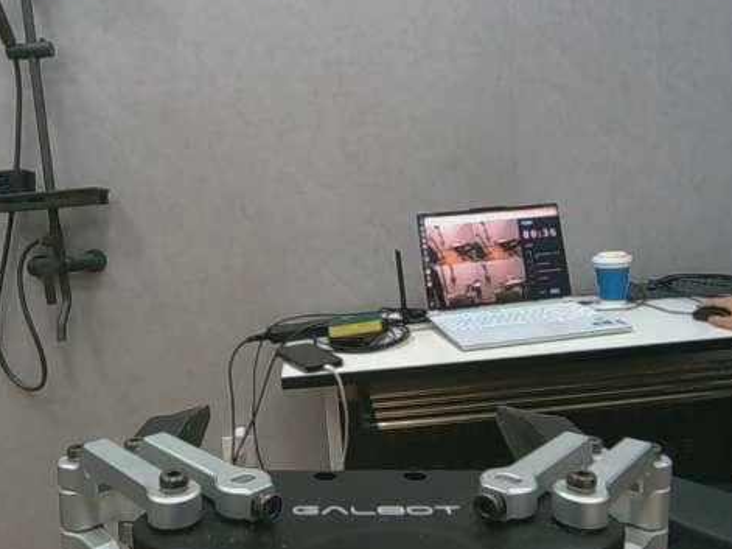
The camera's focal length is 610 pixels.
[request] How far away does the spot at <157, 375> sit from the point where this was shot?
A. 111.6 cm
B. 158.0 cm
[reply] B. 158.0 cm
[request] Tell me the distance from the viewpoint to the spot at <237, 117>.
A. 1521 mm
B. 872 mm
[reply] A. 1521 mm
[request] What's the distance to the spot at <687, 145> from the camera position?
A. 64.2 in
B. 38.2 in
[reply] A. 64.2 in
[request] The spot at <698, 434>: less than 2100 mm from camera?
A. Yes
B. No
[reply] A. Yes
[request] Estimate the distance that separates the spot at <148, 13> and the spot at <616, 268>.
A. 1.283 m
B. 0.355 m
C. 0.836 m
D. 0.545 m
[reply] A. 1.283 m
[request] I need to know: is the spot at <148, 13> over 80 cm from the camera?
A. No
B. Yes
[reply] B. Yes
